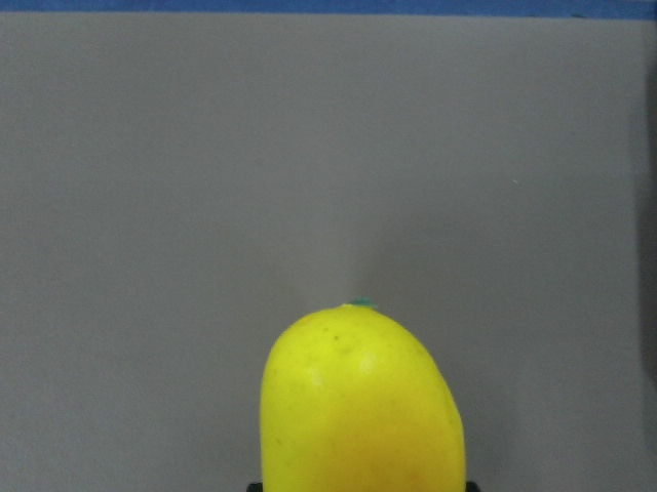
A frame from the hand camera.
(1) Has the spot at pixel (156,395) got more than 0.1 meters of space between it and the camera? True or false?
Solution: true
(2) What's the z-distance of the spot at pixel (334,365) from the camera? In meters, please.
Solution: 0.138 meters
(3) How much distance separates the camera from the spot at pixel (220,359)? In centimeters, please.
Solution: 20.2 centimeters
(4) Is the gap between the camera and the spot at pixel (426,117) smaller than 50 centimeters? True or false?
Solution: true
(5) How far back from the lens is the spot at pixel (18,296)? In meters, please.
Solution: 0.195 meters
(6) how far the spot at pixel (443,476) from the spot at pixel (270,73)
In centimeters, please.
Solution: 16.9 centimeters
